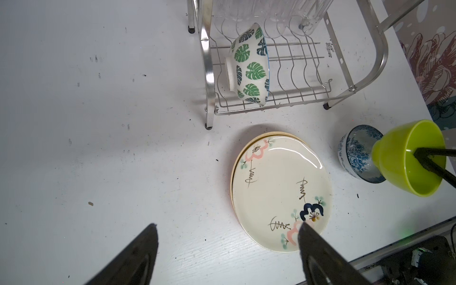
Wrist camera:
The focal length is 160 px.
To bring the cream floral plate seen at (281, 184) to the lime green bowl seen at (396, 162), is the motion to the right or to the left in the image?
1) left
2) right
2
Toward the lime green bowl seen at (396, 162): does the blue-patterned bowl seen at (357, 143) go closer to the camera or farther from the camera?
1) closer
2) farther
1
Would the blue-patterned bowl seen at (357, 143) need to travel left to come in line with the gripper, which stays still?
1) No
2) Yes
2
